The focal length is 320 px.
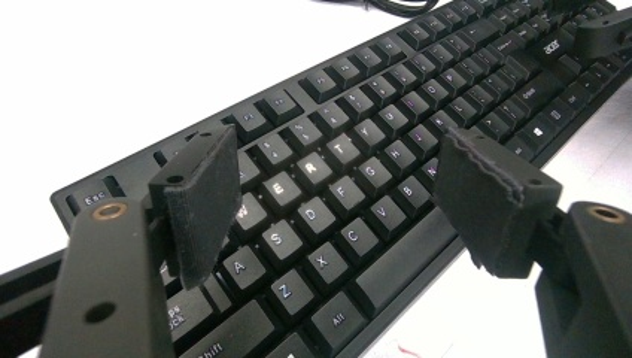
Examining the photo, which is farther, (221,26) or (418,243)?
(221,26)

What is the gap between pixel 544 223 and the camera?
0.075 meters

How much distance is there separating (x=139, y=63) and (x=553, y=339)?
0.224m

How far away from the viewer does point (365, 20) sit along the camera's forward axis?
0.250 metres

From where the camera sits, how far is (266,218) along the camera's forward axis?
0.140 meters

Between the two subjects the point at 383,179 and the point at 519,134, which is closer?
the point at 383,179

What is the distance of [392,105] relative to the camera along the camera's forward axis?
0.594 feet

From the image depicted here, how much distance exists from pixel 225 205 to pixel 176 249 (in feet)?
0.079

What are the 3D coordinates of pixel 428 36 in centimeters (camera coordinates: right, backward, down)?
(7.5, -21.4, -9.5)

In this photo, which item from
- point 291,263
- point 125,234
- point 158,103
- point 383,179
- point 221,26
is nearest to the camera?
point 125,234

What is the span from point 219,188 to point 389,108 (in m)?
0.117

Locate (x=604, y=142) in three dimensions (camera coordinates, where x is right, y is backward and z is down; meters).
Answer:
(0.203, -0.226, -0.026)

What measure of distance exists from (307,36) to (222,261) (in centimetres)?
17.1

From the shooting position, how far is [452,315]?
0.153 metres

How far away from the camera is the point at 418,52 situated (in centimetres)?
20.9

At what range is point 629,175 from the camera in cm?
21.5

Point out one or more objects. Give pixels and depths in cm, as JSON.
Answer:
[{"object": "letter keys", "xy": [313, 169], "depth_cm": 15.4}]

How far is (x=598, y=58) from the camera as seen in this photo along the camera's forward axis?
0.246 metres
